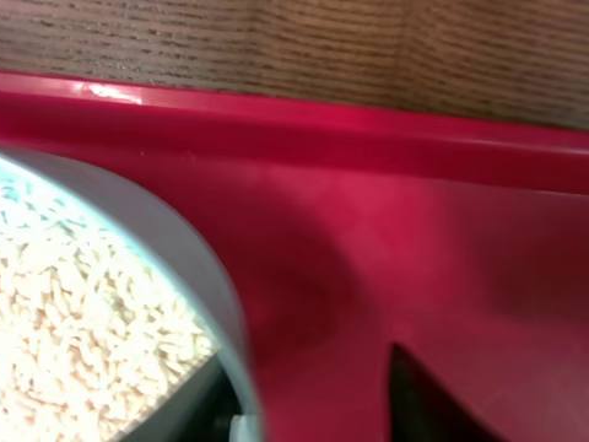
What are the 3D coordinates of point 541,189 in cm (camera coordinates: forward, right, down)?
(10.1, 6.5, -0.8)

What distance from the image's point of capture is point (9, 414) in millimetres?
106

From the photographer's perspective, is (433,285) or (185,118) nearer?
(185,118)

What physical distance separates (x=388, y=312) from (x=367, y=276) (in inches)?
0.46

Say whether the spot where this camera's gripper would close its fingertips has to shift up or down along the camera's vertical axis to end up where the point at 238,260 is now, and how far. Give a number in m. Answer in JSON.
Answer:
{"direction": "up", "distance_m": 0.024}

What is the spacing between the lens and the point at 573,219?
10.2 cm

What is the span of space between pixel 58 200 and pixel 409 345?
9.8 cm

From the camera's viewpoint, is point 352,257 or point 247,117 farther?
point 352,257

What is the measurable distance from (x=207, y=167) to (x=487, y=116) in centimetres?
7.3

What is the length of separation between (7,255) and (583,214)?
0.489 feet

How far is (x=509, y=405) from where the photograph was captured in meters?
0.11

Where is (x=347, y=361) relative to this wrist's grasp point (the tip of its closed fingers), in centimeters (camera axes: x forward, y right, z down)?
(1.3, 1.0, 0.4)

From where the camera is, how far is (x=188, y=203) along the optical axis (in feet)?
0.34

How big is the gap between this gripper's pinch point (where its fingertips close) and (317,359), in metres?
0.01

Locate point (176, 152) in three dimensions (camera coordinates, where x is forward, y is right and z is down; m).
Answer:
(0.102, -0.030, -0.017)

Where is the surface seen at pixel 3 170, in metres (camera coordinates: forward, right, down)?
(0.098, -0.070, -0.012)

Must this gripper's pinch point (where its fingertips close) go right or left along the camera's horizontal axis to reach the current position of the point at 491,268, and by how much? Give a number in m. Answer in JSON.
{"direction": "right", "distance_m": 0.049}

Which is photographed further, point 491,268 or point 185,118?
point 491,268

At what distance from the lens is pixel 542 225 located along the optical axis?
103mm

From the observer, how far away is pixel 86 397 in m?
0.10

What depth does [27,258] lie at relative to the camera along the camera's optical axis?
4.00 inches

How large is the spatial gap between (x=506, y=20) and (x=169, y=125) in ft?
0.28

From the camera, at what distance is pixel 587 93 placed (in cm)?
9.8

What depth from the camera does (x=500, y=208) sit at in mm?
103
